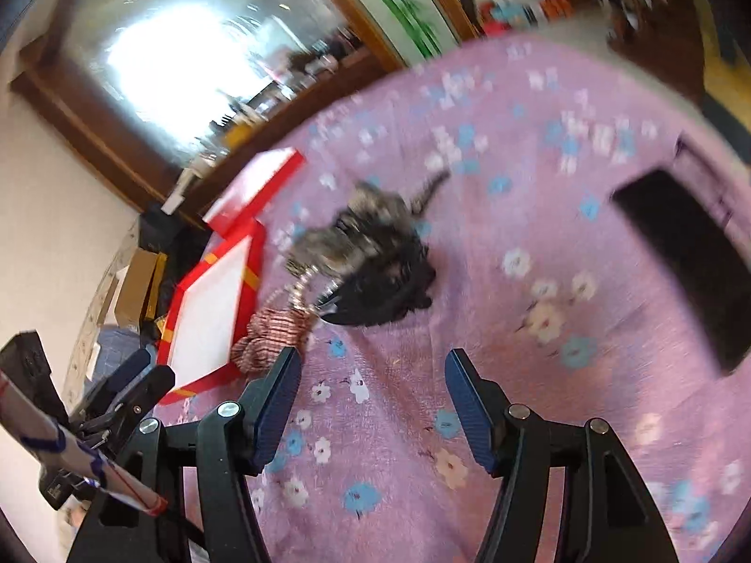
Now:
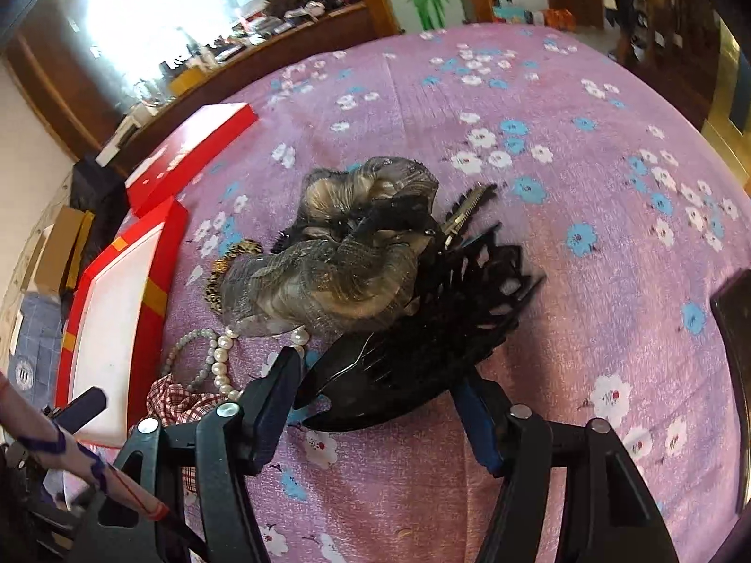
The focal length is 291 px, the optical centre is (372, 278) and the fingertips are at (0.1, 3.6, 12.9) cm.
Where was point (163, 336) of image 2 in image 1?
[257, 302]
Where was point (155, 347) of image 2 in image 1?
[252, 309]
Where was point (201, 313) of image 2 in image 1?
[284, 279]
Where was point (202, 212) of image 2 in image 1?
[277, 226]
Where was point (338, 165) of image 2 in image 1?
[362, 181]
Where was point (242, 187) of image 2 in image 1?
[303, 206]
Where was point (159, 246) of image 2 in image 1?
[249, 248]
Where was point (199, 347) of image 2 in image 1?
[283, 296]
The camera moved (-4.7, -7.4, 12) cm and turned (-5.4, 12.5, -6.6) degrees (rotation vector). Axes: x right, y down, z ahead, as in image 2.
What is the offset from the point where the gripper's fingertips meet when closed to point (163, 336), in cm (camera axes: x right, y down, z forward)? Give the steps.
Match in image 1: (257, 302)
Lens distortion: too large to triangulate
Estimated depth: about 20.1 cm
Right of the camera: about -18.2 cm
Down from the camera: about 5.1 cm
From the fingertips = (right, down, depth) - fingertips = (-18.2, 5.1, 20.1) - (0.1, 3.6, 12.9) = (-18.3, 1.5, 7.2) cm
If I closed now, would that point be between the fingertips? no
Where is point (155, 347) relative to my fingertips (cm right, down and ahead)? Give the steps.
Match in image 1: (252, 309)
Lens distortion: too large to triangulate
Estimated depth: about 18.9 cm
Right of the camera: about -18.2 cm
Down from the camera: about 5.8 cm
From the fingertips = (right, down, depth) - fingertips = (-18.2, 5.8, 18.9) - (0.1, 3.6, 12.9) = (-18.3, 2.2, 6.0) cm
If I closed now, would that point be between the fingertips? no
